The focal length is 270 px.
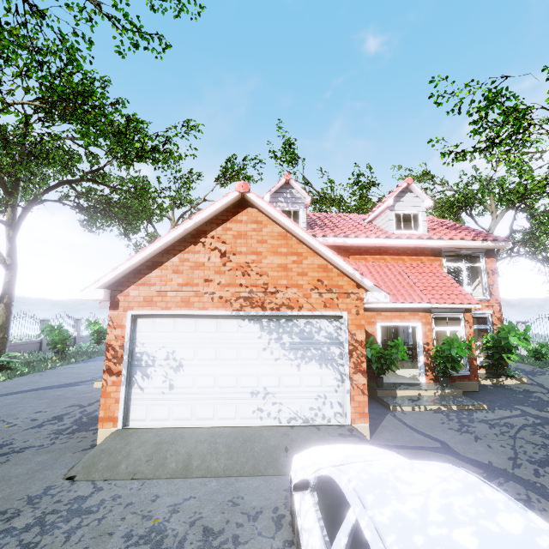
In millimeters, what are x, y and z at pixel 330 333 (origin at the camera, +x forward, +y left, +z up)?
(6680, -1367, -1430)

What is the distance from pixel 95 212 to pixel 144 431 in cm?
1555

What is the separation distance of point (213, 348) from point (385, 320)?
711 centimetres

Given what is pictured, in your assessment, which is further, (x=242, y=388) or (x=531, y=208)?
(x=531, y=208)

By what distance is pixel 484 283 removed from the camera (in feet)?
43.9

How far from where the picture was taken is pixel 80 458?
5.40 metres

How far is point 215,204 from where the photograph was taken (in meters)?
6.57

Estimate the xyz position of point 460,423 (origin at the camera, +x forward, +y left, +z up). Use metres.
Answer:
(7.30, -4.94, -3.96)

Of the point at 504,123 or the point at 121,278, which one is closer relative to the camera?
the point at 121,278

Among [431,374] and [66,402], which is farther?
[431,374]

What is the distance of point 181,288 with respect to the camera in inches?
257

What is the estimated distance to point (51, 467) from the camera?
5.06m

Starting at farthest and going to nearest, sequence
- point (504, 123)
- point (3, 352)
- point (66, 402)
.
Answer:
point (3, 352) > point (504, 123) > point (66, 402)

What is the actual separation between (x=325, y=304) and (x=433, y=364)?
6751 millimetres

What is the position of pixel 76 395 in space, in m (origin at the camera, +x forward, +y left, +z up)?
(9.59, 6.90, -4.24)

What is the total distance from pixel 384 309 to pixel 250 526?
8.65 meters

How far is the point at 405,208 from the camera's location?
13641 millimetres

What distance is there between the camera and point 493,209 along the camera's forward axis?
21.1 metres

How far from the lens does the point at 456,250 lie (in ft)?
44.2

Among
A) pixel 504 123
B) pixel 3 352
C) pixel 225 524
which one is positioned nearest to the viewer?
pixel 225 524

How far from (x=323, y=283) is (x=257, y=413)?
3408mm

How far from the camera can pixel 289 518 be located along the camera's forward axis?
382cm

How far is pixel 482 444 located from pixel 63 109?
20.3 m
